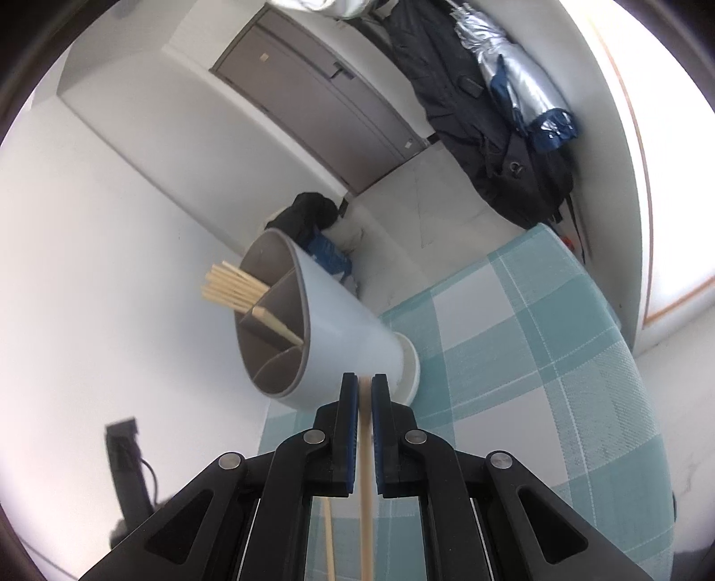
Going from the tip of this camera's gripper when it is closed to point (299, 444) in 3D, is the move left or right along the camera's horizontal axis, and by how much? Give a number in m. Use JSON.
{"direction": "left", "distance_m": 0.021}

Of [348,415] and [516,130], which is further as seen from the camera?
[516,130]

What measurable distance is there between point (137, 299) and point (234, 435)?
2.240 ft

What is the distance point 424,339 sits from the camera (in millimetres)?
275

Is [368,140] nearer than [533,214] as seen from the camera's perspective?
No

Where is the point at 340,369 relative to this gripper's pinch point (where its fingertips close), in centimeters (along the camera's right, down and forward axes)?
(-1.8, 0.5, 6.0)

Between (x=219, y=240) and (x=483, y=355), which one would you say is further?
(x=219, y=240)

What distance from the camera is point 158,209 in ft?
3.26

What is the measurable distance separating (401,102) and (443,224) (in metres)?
1.45

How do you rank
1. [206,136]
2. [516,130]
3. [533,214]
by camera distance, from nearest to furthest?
[516,130], [533,214], [206,136]

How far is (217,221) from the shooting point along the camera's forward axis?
128.7 centimetres

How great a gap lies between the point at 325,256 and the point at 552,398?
132.7cm

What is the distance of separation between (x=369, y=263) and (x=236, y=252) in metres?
0.72

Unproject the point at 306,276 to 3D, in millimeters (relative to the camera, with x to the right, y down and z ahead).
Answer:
(-40, -22, 183)

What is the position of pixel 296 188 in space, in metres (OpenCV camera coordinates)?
(-0.542, -0.958, 1.984)

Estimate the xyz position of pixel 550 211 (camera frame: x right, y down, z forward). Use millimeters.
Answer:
(326, -173, 383)

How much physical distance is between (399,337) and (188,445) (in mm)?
991

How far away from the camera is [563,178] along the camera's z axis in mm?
313

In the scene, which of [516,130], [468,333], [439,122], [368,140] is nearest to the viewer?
[468,333]

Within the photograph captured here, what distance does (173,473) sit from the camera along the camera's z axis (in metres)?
0.68

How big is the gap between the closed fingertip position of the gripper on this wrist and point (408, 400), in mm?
108

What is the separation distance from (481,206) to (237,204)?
1.35m

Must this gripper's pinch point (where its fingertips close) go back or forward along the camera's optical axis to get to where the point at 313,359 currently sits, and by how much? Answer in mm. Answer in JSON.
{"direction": "forward", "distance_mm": 48}

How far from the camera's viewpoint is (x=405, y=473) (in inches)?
2.59

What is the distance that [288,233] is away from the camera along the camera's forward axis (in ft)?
3.82

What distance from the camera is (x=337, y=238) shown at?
5.460 ft

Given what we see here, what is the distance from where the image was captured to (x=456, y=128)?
321mm
